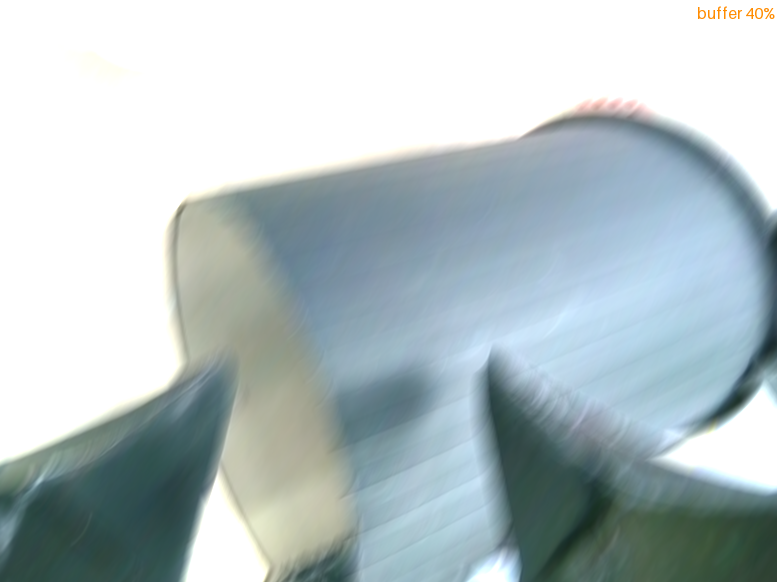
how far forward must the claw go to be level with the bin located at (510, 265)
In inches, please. 2 in.
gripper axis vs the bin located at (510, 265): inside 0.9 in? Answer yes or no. No.
